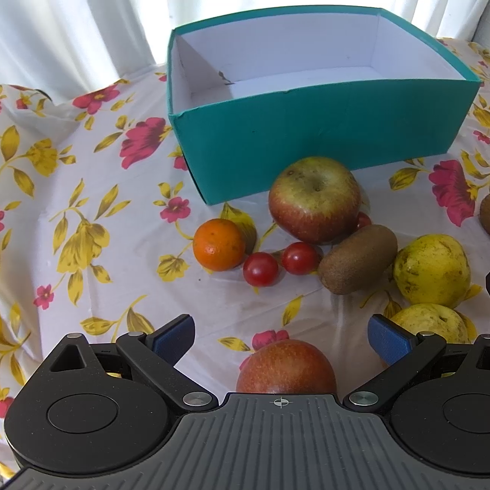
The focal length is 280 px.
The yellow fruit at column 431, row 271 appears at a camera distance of 16.8 centimetres.
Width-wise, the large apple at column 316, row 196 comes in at 6.7 centimetres.
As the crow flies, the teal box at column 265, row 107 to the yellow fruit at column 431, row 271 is 15.5 centimetres.
